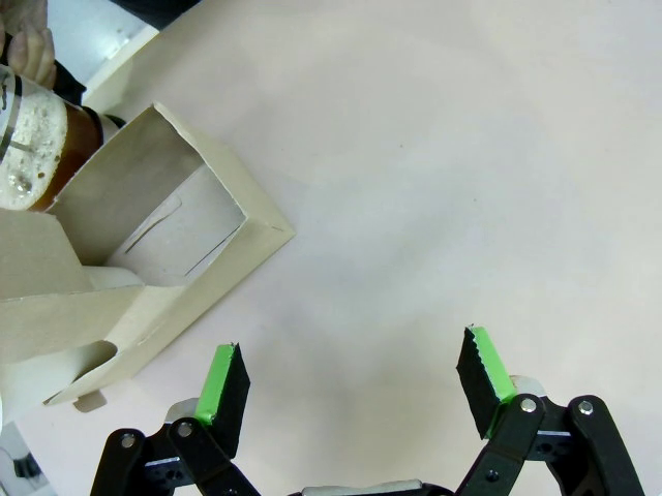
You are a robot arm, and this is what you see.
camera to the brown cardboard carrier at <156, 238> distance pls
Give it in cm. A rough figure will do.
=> approximately 26 centimeters
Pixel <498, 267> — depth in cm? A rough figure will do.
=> approximately 22 centimeters
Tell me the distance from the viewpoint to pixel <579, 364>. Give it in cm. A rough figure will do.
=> approximately 21 centimeters
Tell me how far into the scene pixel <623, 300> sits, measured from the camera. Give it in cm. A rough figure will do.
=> approximately 21 centimeters
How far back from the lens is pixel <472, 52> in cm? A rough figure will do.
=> approximately 23 centimeters
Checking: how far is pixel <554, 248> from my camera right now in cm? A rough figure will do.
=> approximately 22 centimeters
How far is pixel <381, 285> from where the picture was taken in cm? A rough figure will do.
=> approximately 24 centimeters
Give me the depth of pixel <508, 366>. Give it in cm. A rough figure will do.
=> approximately 22 centimeters
